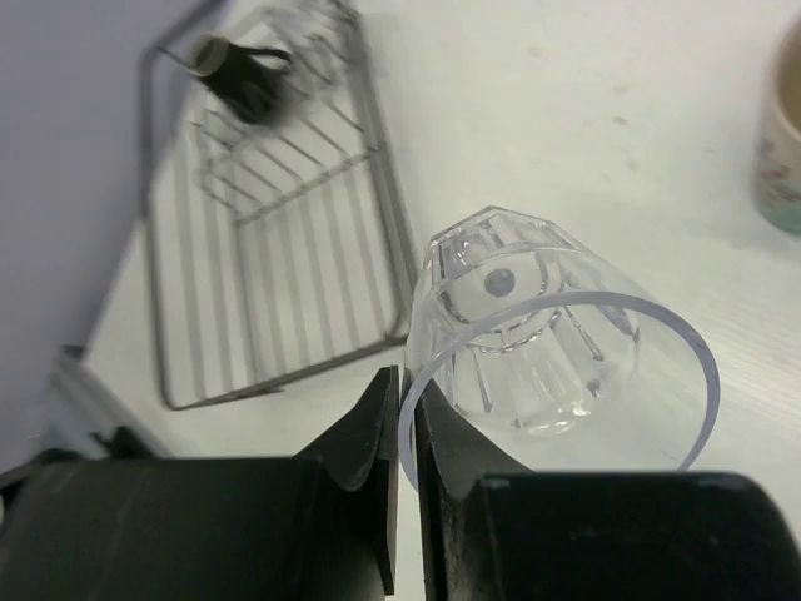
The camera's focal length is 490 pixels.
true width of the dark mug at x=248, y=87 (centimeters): 6.4
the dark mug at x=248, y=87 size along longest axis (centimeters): 9.4
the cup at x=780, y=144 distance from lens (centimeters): 24.9
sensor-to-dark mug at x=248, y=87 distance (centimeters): 51.5
